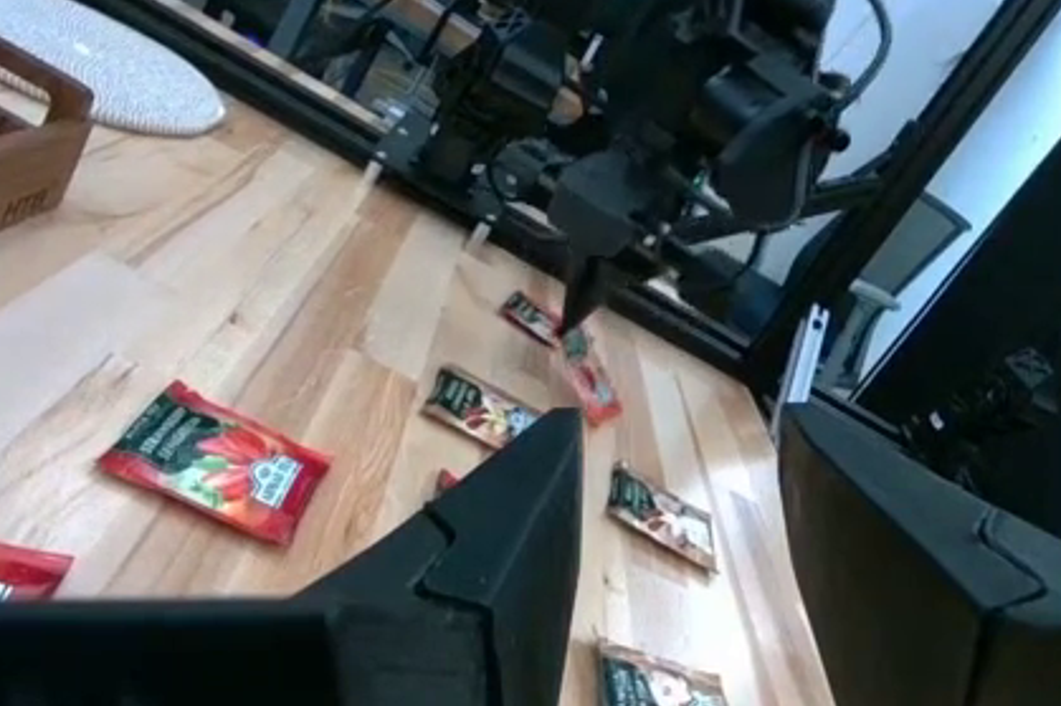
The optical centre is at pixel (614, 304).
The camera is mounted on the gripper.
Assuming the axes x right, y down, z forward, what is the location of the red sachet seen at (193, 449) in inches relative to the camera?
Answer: (-6.6, 2.3, 12.9)
